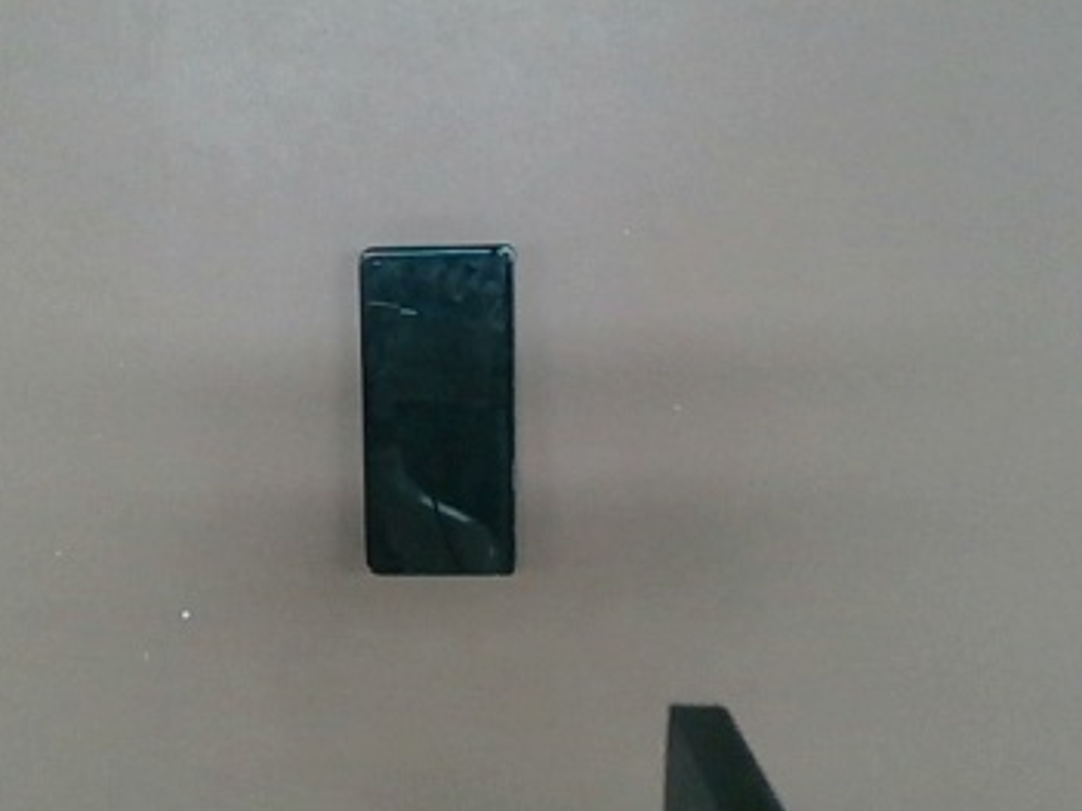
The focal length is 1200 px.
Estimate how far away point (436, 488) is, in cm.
56.2
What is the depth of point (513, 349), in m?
0.56
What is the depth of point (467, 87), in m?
0.55
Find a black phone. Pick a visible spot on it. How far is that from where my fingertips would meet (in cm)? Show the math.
Where the fingertips would meet: at (326, 732), depth ≈ 16.4 cm
Black phone: at (436, 306), depth ≈ 55.4 cm
Forward = object depth - fingertip depth = 55.4 - 16.4 = 39.0 cm
Right of the fingertips ≈ 2.5 cm
Down from the fingertips ≈ -5.6 cm
Distance = sqrt(forward^2 + right^2 + down^2) = sqrt(39.0^2 + 2.5^2 + (-5.6)^2) = 39.5 cm
